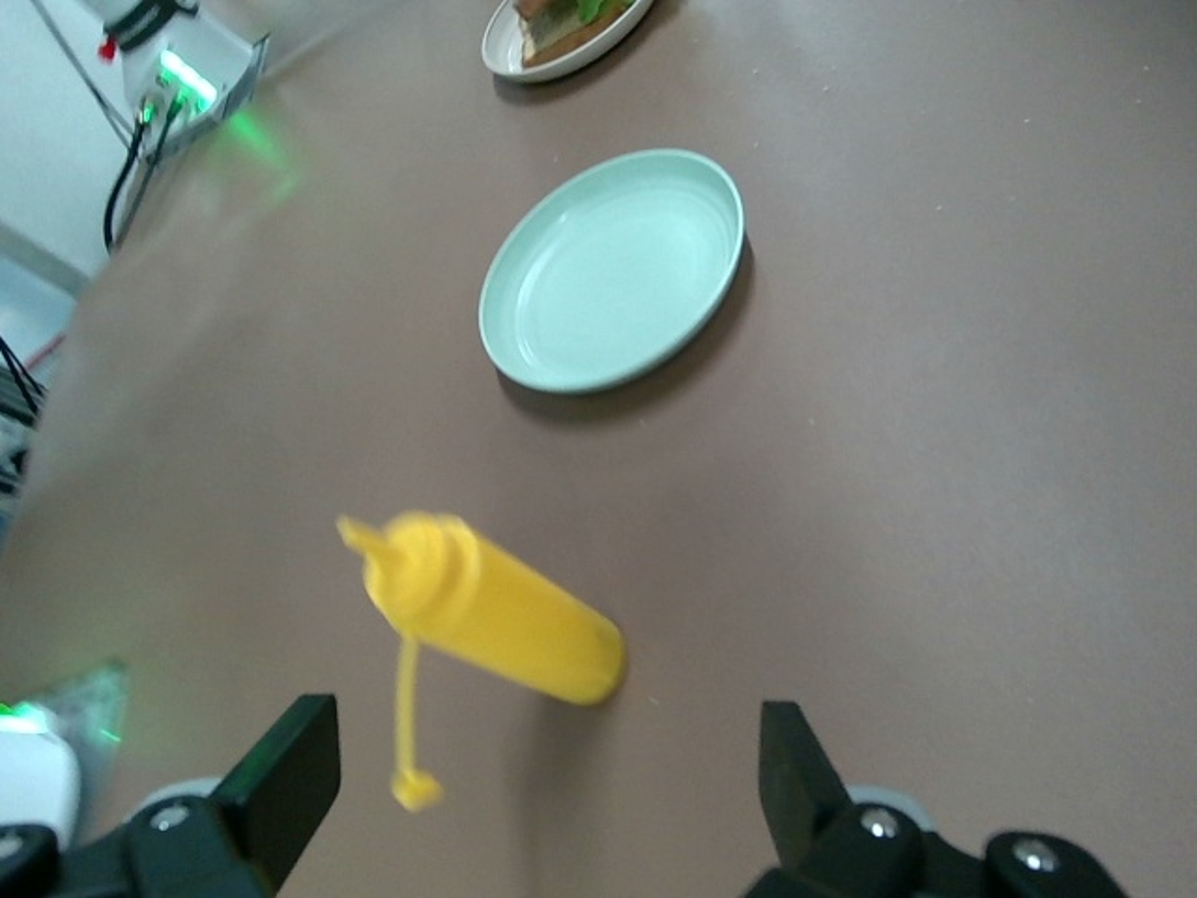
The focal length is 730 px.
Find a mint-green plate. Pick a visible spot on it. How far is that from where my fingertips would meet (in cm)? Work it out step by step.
Where the fingertips would meet: at (555, 715), depth ≈ 16.4 cm
Mint-green plate: at (618, 270), depth ≈ 50.3 cm
Forward = object depth − fingertip depth = 50.3 − 16.4 = 33.9 cm
Right of the fingertips ≈ 2.1 cm
Down from the fingertips ≈ -18.6 cm
Distance = √(forward² + right² + down²) = √(33.9² + 2.1² + (-18.6)²) = 38.7 cm
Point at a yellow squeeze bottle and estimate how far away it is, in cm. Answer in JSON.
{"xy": [446, 588], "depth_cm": 26.9}
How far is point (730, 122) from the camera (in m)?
0.53
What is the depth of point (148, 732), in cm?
51.9
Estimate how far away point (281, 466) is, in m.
0.59
